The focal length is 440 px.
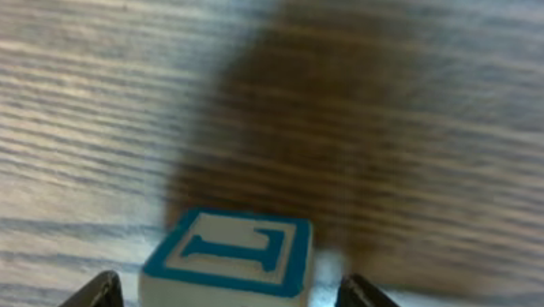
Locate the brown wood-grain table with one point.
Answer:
(0, 53)

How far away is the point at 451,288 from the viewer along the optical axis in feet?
0.33

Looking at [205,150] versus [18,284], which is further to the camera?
[18,284]

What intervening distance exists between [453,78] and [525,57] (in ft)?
0.04

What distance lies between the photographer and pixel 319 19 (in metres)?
0.09

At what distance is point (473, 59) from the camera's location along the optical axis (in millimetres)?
87

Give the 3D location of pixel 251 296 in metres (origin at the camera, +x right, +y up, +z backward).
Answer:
(-0.004, -0.024, -0.075)

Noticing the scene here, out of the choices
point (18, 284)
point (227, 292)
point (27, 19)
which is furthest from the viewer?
point (18, 284)

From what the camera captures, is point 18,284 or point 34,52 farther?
point 18,284

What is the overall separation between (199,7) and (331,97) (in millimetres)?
34

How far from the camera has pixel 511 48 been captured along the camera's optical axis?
0.09 metres

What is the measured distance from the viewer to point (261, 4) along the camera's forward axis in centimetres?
9.0

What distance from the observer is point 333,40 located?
0.295 ft

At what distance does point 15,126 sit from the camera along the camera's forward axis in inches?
4.21

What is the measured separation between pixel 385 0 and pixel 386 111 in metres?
0.02

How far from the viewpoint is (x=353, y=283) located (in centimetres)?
8.9

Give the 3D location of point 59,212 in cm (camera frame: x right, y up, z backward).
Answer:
(-5.6, -1.6, -11.3)

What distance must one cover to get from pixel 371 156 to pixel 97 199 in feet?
0.22
